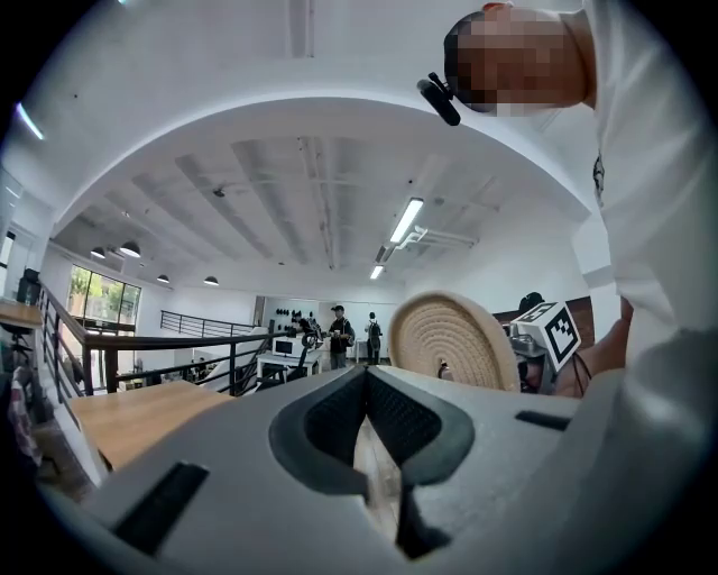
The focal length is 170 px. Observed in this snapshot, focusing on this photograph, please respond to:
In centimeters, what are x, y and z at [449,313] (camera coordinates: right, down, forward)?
(8.5, 2.9, 15.4)

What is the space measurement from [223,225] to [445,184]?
17.929 ft

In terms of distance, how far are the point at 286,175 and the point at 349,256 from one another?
322.3 cm

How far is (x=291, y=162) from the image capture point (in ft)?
7.42

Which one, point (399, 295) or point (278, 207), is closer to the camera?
point (278, 207)

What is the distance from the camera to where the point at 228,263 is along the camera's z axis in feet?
18.69

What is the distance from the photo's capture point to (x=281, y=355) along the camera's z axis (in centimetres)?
219.1

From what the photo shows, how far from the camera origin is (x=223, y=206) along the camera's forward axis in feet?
10.66

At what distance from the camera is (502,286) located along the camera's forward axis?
227.2cm

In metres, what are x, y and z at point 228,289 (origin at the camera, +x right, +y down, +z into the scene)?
(-5.244, 0.184, 5.635)

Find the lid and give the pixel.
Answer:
(456, 337)

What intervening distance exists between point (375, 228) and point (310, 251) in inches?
104.12

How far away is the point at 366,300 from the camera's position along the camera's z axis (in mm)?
6241

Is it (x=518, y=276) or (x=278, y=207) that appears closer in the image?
(x=518, y=276)

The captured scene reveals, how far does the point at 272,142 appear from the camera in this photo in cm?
187.3

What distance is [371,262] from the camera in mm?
5693

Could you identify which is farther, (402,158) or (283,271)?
(283,271)

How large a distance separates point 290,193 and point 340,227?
1.34m
